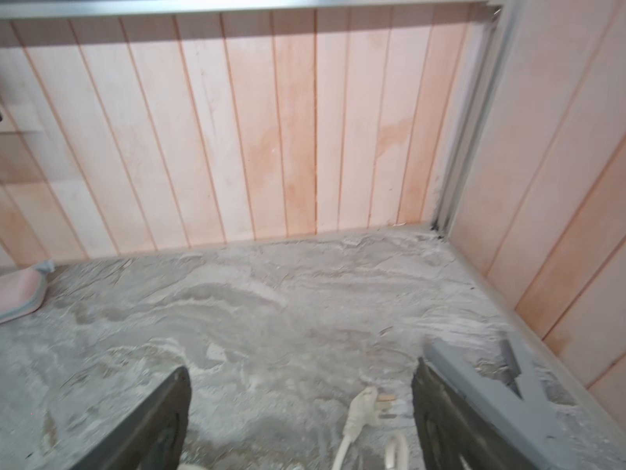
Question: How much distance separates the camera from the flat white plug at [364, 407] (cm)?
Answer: 29.5 cm

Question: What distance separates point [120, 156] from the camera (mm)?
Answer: 446 mm

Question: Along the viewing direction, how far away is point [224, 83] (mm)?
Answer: 419 mm

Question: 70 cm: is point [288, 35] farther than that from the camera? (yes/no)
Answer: no

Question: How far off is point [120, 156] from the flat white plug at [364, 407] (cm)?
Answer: 52.1 cm

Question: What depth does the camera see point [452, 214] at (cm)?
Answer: 55.1 cm

